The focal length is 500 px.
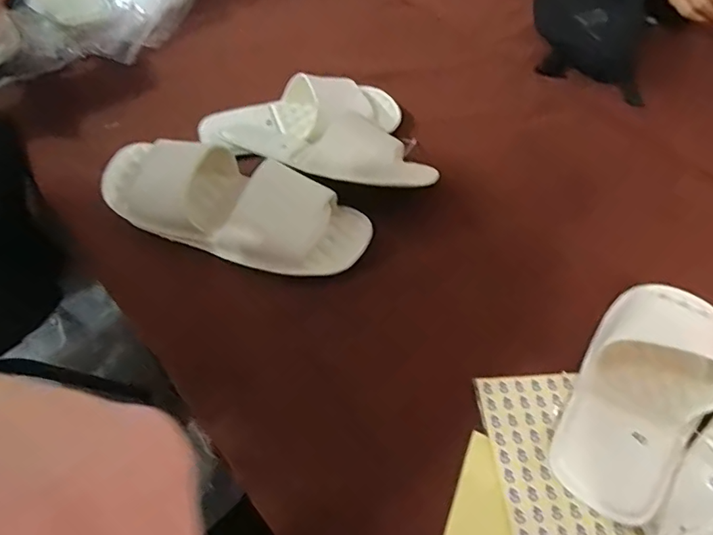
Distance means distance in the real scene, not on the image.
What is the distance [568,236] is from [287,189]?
12.64 inches

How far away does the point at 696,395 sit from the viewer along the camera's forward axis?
0.418 m

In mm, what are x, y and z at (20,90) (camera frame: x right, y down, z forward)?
(-421, -222, 623)

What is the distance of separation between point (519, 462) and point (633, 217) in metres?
0.340

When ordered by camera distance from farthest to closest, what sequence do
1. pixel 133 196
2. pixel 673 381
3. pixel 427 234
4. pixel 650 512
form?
pixel 427 234 → pixel 133 196 → pixel 673 381 → pixel 650 512

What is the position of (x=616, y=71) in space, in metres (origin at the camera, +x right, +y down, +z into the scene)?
(0.351, -0.265, 0.686)

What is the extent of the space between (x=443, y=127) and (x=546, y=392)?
347 mm

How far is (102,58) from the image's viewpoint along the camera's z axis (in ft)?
2.176

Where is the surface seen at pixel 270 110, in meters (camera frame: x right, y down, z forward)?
(-0.104, -0.189, 0.605)

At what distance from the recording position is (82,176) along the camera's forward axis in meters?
0.587

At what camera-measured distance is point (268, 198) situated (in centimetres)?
45.9

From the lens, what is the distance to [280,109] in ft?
1.996

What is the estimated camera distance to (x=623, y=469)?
37.8cm

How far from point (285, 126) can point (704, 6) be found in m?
0.575

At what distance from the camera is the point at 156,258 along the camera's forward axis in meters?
0.509

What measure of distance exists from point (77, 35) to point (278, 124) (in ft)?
1.042

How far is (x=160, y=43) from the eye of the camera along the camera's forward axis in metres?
0.722

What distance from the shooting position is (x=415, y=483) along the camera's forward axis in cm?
38.2

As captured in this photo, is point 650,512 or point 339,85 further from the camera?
point 339,85

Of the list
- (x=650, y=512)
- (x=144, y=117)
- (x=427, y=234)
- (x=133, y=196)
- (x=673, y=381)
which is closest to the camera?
(x=650, y=512)

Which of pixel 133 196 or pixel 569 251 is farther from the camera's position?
pixel 569 251

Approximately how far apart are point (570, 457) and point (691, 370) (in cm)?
14.3

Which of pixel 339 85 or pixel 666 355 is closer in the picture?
pixel 666 355
